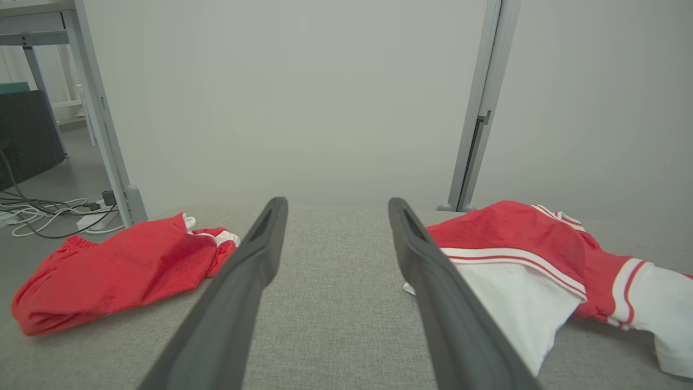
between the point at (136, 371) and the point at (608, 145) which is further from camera That would be the point at (608, 145).
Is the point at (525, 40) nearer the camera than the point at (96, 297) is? No.
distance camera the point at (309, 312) I'd estimate 9.9 inches.
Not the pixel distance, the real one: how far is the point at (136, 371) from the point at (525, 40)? About 32.8 inches.
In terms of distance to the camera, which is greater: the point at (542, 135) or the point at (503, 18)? The point at (542, 135) is further away.
